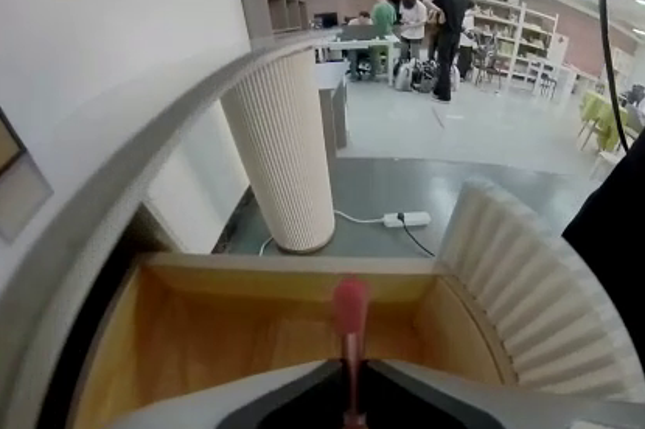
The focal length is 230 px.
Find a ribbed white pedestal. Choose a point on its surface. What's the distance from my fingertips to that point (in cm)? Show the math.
Where the fingertips would meet: pixel (368, 354), depth: about 11.0 cm
Ribbed white pedestal: pixel (271, 111), depth: about 57.2 cm
Forward = object depth - fingertip depth = 57.2 - 11.0 = 46.2 cm
Right of the fingertips: about -23.0 cm
Down from the fingertips: about -42.4 cm
Straight-line distance = sqrt(forward^2 + right^2 + down^2) = sqrt(46.2^2 + (-23.0)^2 + (-42.4)^2) = 66.8 cm
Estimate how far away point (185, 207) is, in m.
0.684
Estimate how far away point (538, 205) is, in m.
1.081
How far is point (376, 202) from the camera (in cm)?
116.3
